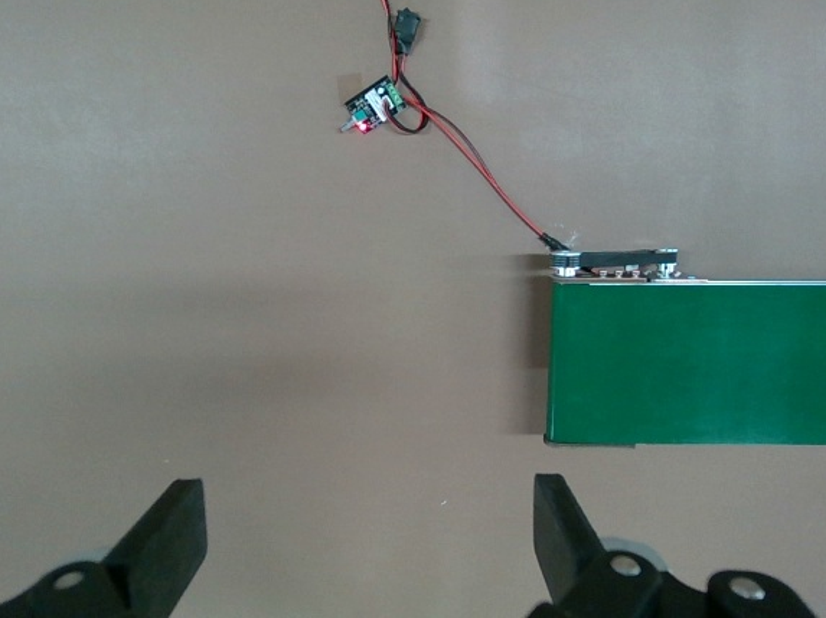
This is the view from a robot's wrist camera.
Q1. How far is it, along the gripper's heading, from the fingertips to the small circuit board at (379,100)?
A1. 15.1 inches

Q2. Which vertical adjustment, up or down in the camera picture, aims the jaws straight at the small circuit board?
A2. up

